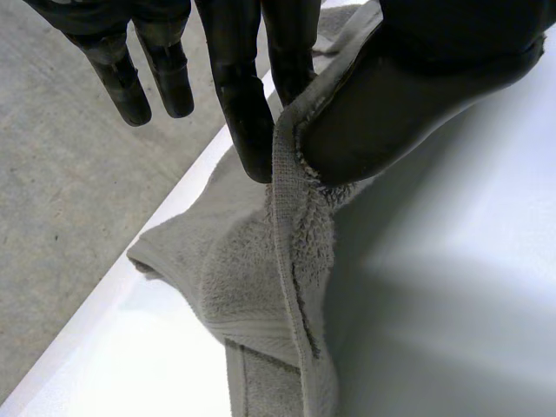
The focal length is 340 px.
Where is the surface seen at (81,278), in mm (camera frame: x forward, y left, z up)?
(581, 339, -115)

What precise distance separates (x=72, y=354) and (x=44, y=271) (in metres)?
0.172

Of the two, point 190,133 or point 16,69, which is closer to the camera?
point 16,69

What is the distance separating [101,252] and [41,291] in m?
0.105

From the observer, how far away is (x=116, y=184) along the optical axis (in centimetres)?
61.4

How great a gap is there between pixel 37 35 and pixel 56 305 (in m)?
0.441

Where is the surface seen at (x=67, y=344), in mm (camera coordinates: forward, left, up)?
(493, 308, -194)

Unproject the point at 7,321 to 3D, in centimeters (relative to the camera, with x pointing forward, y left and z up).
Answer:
(52.4, 42.1, -17.0)

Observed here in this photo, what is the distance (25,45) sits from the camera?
1.756 feet

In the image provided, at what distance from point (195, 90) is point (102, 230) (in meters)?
0.331

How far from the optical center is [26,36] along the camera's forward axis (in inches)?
21.10

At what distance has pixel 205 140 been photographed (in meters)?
0.712

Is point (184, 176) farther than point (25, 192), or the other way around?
point (184, 176)

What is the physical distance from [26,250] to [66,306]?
0.365ft

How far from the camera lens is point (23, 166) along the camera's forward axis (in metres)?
0.534

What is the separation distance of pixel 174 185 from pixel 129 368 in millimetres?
381

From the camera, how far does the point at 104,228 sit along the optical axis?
23.72 inches

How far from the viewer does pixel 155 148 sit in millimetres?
655

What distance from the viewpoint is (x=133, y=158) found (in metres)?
0.631

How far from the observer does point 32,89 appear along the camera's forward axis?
54.1cm
